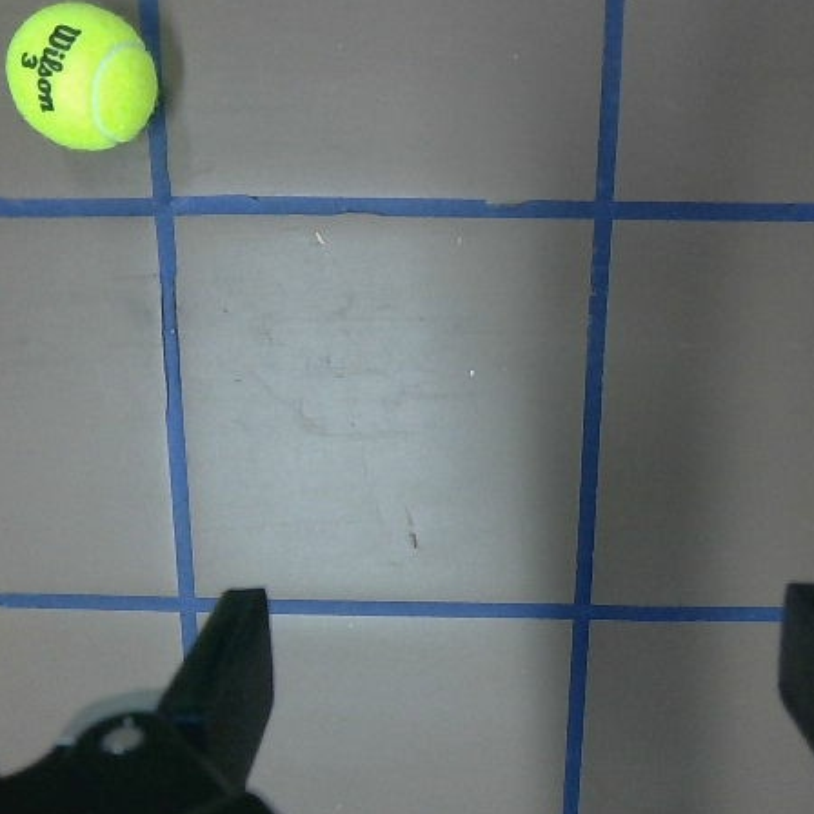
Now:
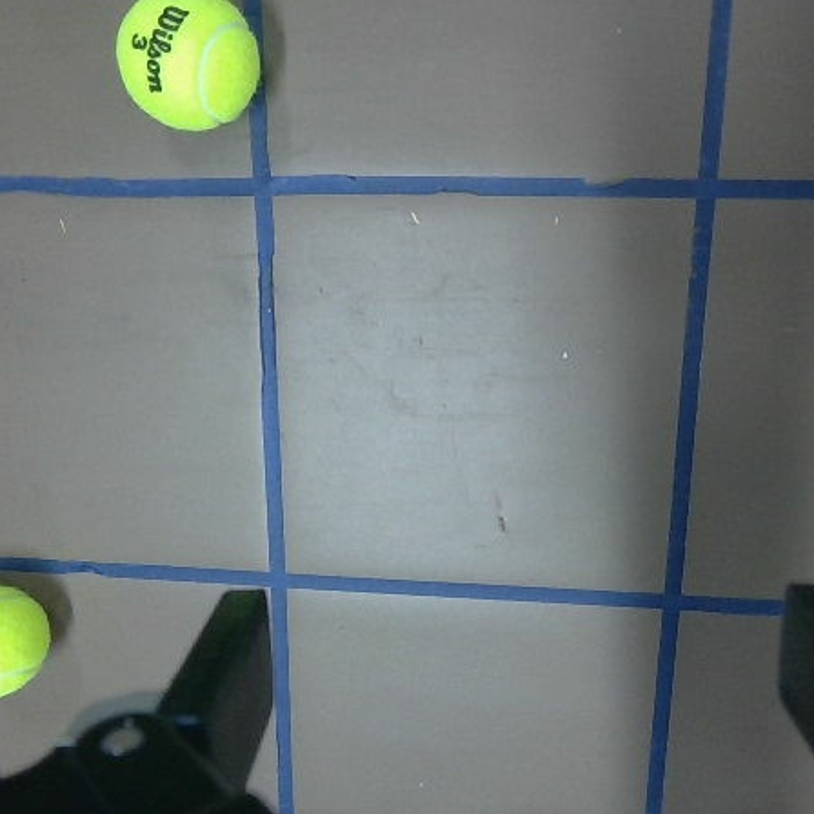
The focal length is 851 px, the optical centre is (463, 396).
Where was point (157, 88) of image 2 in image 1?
[48, 107]
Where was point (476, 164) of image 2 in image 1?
[380, 185]
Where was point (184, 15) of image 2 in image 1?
[76, 34]
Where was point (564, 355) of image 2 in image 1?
[470, 372]
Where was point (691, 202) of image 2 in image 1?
[589, 223]
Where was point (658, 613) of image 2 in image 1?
[569, 623]
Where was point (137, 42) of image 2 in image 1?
[26, 61]
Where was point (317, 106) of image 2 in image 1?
[217, 126]
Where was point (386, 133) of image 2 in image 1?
[288, 154]
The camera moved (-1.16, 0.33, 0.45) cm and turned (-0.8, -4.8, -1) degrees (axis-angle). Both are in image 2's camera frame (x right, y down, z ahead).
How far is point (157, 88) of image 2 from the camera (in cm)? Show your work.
Match in image 1: (48, 107)
Lens distortion: small
Corrected for the turn = (48, 107) rotated by (0.8, 4.8, 1) degrees = (136, 98)
Parallax in x = 136 - 157 = -21 px
Pixels from centre = 136 - 463 = -327 px
Depth = (focal length * move right - pixels from centre * move ahead) / parallax = (851 * (-1.16) - (-327) * 0.45) / (-21) = (-987.16 - (-147.15)) / (-21) = -840.01 / (-21) = 40.0 cm
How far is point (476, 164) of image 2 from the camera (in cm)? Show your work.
Match in image 1: (380, 185)
Lens distortion: small
Corrected for the turn = (380, 185) rotated by (0.8, 4.8, 1) degrees = (455, 173)
Parallax in x = 455 - 476 = -21 px
Pixels from centre = 455 - 463 = -8 px
Depth = (focal length * move right - pixels from centre * move ahead) / parallax = (851 * (-1.16) - (-8) * 0.45) / (-21) = (-987.16 - (-3.6)) / (-21) = -983.56 / (-21) = 46.8 cm
